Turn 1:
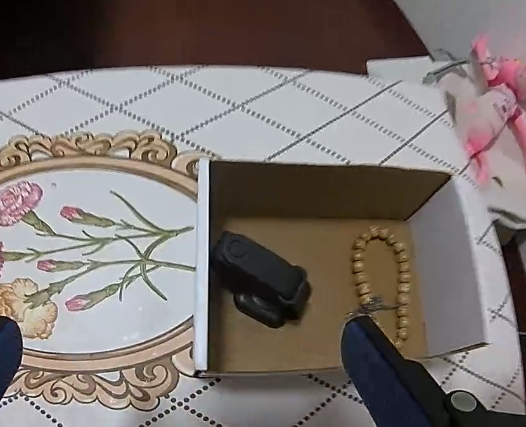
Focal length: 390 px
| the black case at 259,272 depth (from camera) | 21.5 cm |
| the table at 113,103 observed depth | 31.3 cm |
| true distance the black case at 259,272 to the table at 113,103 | 20.6 cm |
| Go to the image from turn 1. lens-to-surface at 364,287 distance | 27.2 cm |
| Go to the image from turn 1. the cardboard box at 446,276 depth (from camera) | 25.6 cm |
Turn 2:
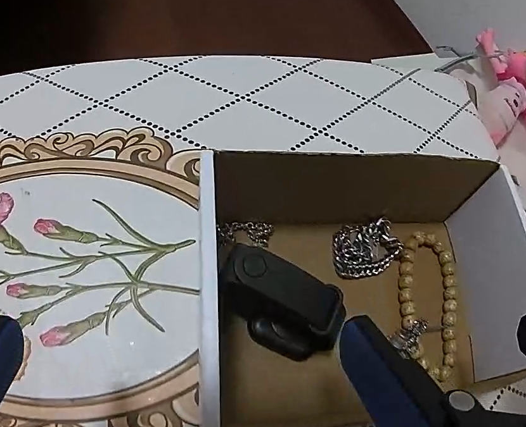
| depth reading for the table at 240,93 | 28.8 cm |
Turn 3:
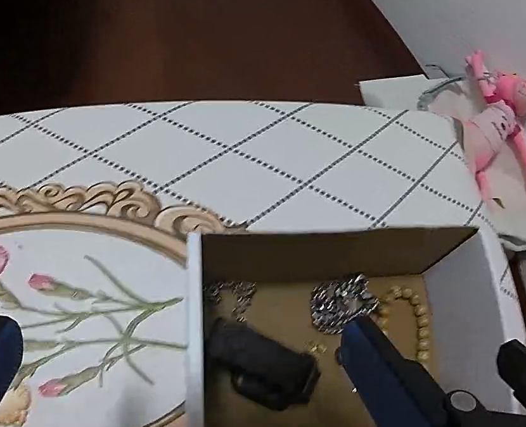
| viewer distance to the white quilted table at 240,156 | 29.4 cm |
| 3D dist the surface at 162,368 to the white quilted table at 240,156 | 16.4 cm |
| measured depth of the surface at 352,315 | 24.4 cm |
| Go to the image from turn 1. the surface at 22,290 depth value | 23.0 cm |
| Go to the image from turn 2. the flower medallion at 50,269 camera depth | 19.9 cm |
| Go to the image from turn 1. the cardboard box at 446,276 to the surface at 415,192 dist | 6.4 cm |
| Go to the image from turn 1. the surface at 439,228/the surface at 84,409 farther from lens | the surface at 439,228 |
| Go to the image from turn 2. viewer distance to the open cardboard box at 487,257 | 21.4 cm |
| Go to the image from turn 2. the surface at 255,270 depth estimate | 16.2 cm |
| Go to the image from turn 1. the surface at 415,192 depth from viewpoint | 27.2 cm |
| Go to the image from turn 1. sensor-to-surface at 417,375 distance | 8.3 cm |
